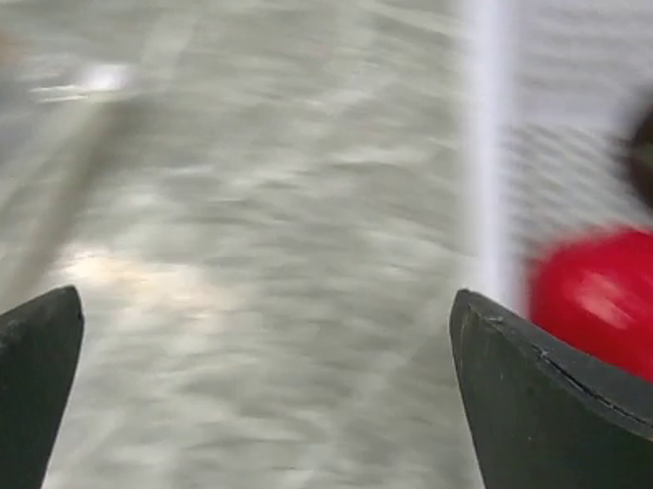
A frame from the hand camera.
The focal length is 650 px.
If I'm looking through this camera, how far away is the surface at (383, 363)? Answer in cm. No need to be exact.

I'd estimate 30 centimetres.

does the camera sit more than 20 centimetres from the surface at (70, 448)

Yes.

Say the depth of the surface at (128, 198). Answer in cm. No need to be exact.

Roughly 31 centimetres from the viewpoint.

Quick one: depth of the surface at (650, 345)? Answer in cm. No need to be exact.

24 centimetres.

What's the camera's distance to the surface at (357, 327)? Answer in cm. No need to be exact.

Approximately 30 centimetres.

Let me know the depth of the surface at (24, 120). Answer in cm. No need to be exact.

The depth is 32 centimetres.

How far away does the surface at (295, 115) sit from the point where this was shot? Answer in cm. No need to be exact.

That's 33 centimetres.

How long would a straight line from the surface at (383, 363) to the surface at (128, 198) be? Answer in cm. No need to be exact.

14 centimetres or so.

